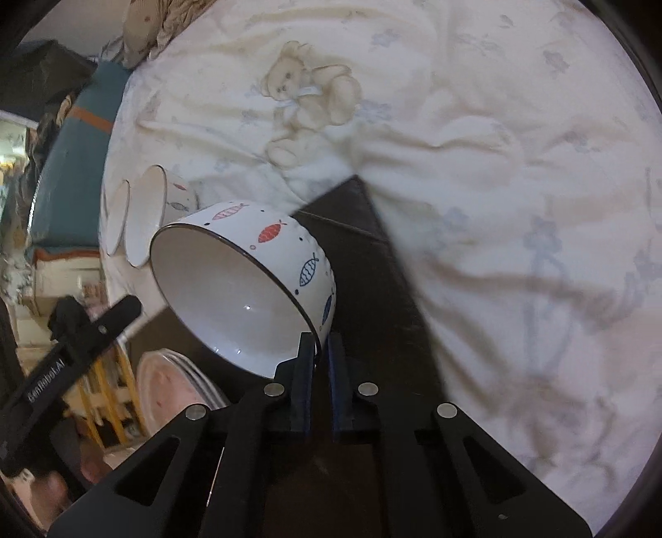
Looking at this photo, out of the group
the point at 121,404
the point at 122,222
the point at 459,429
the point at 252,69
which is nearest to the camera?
the point at 459,429

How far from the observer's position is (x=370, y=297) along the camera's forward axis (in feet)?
0.50

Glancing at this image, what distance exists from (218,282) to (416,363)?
0.13 meters

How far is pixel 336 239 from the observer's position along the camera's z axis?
0.541ft

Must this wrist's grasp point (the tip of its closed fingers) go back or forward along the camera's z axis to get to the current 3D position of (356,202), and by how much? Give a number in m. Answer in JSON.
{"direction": "forward", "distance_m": 0.029}

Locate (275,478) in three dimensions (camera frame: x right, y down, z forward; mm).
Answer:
(-45, 201, 190)

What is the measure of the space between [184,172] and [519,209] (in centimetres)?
32.7

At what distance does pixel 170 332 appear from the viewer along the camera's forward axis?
0.27 m

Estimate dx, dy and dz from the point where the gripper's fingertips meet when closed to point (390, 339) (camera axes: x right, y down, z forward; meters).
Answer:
(0.041, 0.002, 0.017)

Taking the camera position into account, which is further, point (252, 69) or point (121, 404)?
point (121, 404)

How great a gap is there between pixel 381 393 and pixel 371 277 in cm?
9.0

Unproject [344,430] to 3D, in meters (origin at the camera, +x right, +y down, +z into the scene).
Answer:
(0.006, 0.042, 0.060)

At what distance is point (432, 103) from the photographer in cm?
11.8

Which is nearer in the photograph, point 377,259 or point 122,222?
point 377,259

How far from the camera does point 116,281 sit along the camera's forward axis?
14.47 inches

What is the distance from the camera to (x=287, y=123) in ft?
0.61

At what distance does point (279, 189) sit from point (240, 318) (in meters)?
0.10

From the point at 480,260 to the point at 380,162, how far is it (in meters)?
0.08

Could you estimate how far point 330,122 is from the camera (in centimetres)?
16.2

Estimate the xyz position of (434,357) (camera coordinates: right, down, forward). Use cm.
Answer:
(6.6, 4.8, 13.3)

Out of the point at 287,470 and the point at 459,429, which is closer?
the point at 459,429

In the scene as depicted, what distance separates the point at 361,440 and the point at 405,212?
11.8cm

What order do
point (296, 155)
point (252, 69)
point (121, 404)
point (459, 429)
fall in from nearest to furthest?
1. point (459, 429)
2. point (296, 155)
3. point (252, 69)
4. point (121, 404)

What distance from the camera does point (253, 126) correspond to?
0.677 ft

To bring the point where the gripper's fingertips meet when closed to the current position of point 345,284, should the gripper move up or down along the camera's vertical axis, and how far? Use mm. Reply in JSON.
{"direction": "up", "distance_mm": 30}

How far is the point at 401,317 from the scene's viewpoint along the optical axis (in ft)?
0.47

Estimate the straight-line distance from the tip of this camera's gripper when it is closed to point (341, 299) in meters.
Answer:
0.04
